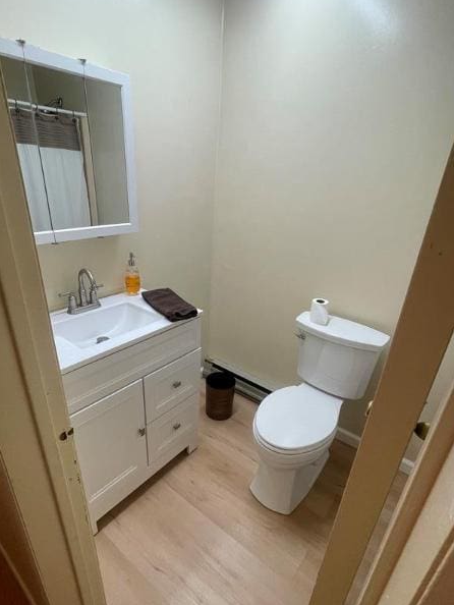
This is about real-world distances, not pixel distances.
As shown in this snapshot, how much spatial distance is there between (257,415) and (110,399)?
661 mm

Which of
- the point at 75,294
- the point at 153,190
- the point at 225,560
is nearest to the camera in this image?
the point at 225,560

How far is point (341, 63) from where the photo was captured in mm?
1534

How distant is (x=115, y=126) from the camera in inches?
58.1

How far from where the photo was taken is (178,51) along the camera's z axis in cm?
166

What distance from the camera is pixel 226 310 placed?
2238mm

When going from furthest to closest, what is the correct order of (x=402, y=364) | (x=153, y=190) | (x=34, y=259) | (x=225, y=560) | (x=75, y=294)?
(x=153, y=190) > (x=75, y=294) > (x=225, y=560) > (x=34, y=259) > (x=402, y=364)

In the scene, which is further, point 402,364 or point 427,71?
point 427,71

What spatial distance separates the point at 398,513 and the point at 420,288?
0.99 feet

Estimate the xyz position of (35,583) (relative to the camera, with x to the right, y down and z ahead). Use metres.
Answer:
(-0.54, 0.80, 0.82)

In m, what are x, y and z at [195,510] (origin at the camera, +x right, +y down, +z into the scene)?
(-0.15, 0.97, 1.41)

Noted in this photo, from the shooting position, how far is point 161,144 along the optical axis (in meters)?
1.71

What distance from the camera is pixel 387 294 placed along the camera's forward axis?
1.60 meters

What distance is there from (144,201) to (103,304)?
58 cm

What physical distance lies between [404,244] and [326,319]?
1.55ft

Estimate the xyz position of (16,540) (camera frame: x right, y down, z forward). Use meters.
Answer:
(-0.58, 0.66, 0.81)

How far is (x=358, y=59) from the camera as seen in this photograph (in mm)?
1491

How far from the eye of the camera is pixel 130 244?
1.69 meters

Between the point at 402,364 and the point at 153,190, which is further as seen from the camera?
the point at 153,190

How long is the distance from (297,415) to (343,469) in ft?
1.80

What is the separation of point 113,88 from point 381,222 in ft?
4.31

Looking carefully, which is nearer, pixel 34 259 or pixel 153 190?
pixel 34 259

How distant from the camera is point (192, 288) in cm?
214
